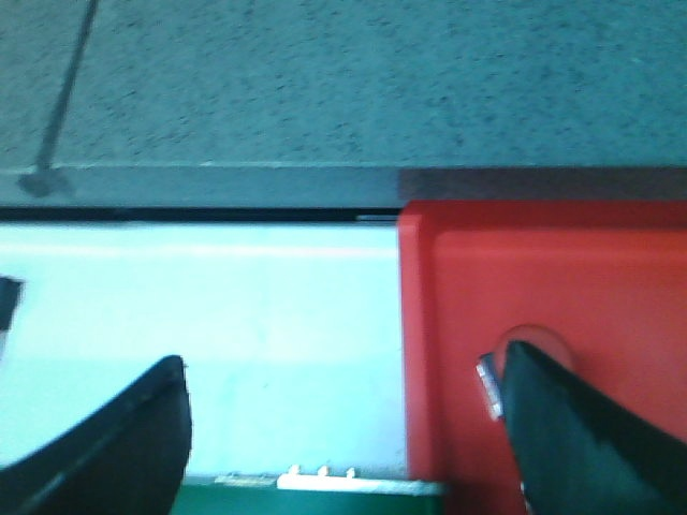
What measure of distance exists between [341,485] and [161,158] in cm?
20.1

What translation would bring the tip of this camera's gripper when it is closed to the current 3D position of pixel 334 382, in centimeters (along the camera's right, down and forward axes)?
(-0.7, 5.6, 22.2)

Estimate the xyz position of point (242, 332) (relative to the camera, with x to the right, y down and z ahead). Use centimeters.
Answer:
(-6.7, 5.9, 35.8)

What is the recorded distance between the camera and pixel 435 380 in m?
0.319

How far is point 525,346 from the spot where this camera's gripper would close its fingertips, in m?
0.041

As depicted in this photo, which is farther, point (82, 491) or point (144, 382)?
point (144, 382)

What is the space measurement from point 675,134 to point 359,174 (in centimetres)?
16.6

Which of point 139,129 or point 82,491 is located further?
point 139,129

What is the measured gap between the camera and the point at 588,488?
0.269ft

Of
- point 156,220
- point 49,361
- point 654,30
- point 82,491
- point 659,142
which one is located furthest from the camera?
point 156,220

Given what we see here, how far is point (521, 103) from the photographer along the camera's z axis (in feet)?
0.967

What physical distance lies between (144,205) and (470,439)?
0.885ft

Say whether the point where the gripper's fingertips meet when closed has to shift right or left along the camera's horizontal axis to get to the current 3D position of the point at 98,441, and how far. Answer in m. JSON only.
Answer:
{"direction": "left", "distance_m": 0.040}

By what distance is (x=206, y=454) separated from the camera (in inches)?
13.00

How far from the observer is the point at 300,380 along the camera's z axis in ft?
1.121

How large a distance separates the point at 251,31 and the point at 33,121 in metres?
0.145

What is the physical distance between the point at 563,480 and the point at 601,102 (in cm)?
25.4

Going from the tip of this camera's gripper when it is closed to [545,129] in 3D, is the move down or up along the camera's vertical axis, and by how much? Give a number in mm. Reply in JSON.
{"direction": "up", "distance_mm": 94}

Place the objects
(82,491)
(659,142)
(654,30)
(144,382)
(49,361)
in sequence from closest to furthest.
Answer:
(82,491) → (144,382) → (659,142) → (654,30) → (49,361)

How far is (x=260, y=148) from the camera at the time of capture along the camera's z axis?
0.301 metres

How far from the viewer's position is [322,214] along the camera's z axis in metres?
0.386

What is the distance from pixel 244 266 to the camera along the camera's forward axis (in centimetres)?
37.7

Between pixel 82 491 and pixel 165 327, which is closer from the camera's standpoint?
pixel 82 491

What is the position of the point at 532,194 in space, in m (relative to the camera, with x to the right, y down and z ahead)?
(0.111, -0.029, 0.307)

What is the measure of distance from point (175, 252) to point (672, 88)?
329mm

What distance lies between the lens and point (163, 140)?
1.020ft

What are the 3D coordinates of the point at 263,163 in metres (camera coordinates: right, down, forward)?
(-0.043, -0.046, 0.297)
